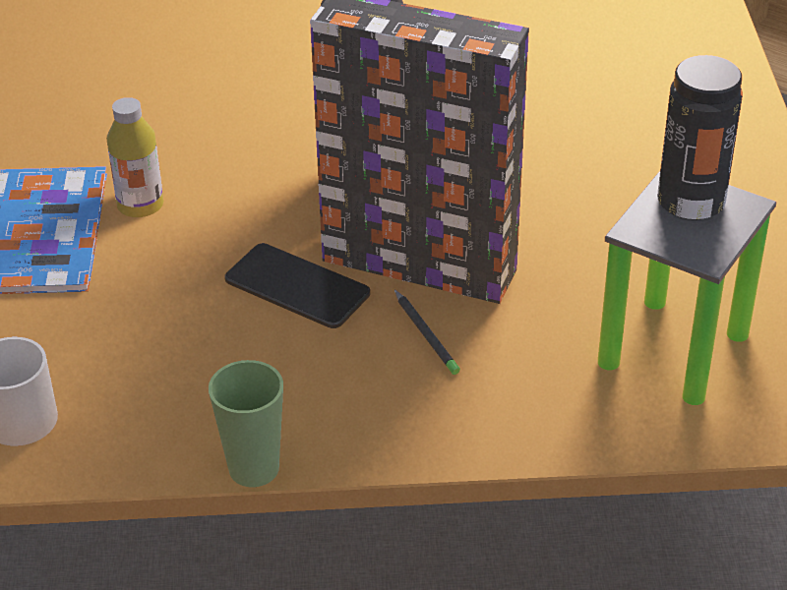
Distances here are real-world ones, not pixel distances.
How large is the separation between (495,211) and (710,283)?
0.804 feet

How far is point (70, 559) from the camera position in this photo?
2550 millimetres

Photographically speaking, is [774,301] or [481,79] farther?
[774,301]

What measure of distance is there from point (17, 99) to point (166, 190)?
0.27 metres

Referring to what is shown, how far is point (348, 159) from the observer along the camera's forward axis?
169.2cm

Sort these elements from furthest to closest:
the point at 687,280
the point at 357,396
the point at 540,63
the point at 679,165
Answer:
the point at 540,63 → the point at 687,280 → the point at 357,396 → the point at 679,165

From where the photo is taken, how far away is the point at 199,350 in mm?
1698

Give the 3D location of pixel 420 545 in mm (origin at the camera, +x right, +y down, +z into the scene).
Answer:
(42, 385, 2563)

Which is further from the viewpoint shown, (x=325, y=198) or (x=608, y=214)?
(x=608, y=214)

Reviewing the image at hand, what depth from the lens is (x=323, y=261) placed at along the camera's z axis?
1.80 meters

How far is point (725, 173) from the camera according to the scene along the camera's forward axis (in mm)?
1545

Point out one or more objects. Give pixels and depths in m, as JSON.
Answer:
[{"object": "cup", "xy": [249, 429], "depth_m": 1.496}, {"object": "phone", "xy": [298, 285], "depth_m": 1.758}]

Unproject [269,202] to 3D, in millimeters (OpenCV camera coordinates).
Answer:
(-140, -105, 1877)

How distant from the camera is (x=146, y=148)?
5.924ft

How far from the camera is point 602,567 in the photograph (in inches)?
99.45

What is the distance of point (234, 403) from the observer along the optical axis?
61.02 inches

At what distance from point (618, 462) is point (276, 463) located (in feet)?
1.06

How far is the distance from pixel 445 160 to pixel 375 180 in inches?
3.43
